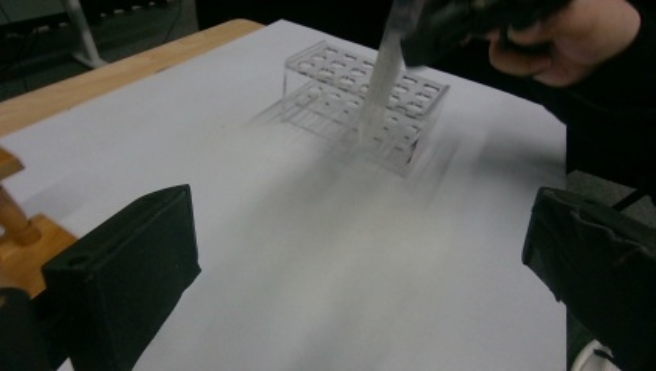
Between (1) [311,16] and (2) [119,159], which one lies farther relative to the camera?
(1) [311,16]

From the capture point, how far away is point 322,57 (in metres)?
0.351

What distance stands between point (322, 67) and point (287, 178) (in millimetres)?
121

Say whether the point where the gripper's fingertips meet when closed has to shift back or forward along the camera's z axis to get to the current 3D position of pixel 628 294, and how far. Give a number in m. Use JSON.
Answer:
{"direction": "back", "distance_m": 0.053}

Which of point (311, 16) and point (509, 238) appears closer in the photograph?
point (509, 238)

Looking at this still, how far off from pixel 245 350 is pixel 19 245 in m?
0.163

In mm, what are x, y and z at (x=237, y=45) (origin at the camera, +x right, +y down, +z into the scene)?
(-139, -217, 519)

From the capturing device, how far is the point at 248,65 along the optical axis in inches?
18.74

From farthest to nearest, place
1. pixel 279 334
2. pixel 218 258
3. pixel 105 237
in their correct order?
pixel 218 258, pixel 279 334, pixel 105 237

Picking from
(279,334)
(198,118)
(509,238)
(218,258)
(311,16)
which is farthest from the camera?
(311,16)

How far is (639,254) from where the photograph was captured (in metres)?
0.057

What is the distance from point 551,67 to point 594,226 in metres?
0.251

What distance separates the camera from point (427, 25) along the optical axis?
0.189m

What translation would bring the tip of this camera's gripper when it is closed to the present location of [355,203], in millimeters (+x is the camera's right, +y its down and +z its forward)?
(15, 10, 195)

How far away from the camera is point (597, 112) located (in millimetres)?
292

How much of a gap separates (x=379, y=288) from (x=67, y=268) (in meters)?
0.220

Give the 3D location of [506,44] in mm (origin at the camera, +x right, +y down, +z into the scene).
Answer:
(134, -105, 247)

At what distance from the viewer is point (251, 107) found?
40.0 cm

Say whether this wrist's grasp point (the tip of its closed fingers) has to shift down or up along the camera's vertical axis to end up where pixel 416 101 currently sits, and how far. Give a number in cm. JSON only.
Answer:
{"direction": "up", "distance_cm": 8.7}

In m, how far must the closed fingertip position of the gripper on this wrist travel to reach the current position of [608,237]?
0.066

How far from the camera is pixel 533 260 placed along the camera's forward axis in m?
0.082

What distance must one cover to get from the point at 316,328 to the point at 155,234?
176mm

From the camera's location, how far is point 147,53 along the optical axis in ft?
1.659

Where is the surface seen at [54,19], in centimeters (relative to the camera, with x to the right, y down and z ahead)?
(-140.2, -85.7, 171.7)

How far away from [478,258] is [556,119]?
1.050 ft

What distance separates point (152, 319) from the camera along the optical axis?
0.224ft
